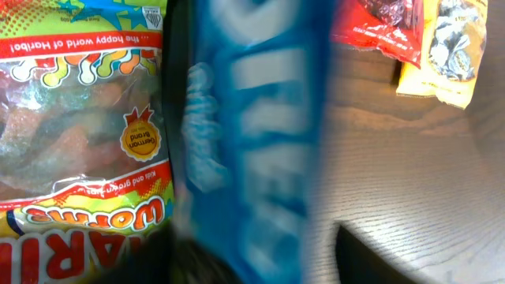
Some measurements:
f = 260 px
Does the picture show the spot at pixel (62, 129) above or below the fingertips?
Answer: above
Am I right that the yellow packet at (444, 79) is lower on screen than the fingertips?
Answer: no
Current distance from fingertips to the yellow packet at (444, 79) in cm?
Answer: 26
